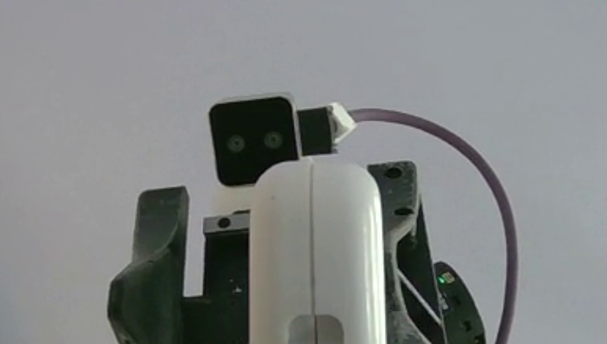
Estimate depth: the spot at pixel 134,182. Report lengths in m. about 0.850 m
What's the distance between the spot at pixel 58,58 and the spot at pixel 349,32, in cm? about 36.3 cm
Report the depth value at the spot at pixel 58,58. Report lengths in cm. about 86.3 cm
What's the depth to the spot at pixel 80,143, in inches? about 33.5 in
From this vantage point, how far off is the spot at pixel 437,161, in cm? about 88.4 cm
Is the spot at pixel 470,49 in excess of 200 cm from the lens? no
